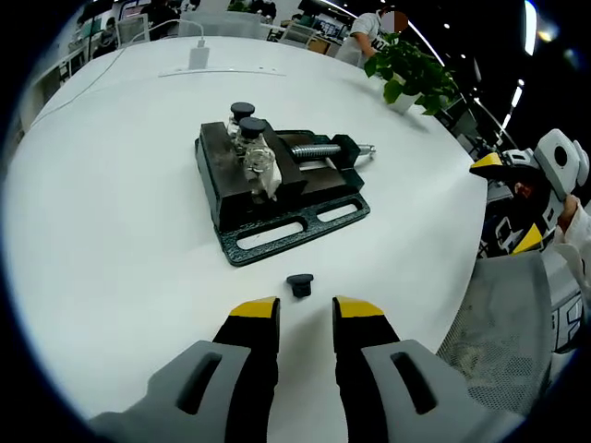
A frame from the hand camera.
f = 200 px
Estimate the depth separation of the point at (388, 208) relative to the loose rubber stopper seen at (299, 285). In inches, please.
4.0 in
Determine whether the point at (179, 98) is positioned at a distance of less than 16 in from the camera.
Yes
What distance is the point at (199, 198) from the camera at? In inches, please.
5.7 in
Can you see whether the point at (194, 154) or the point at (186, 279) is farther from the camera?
The point at (194, 154)
